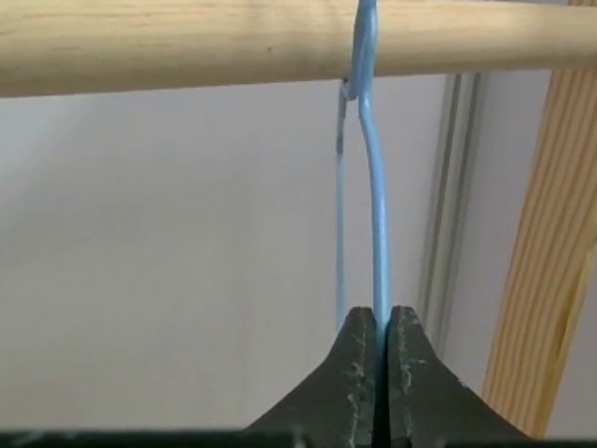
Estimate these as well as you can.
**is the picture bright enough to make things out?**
yes, it's lit well enough to see the main things clearly, though it's a little soft.

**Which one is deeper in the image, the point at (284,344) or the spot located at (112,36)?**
The point at (284,344)

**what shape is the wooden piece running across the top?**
a long, round cylinder

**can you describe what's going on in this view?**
a light-blue wire-like thing hangs from a horizontal wooden bar, and its lower part runs down to the dark gripper fingers at the bottom. there's an upright piece of wood on the right and a plain pale surface behind everything.

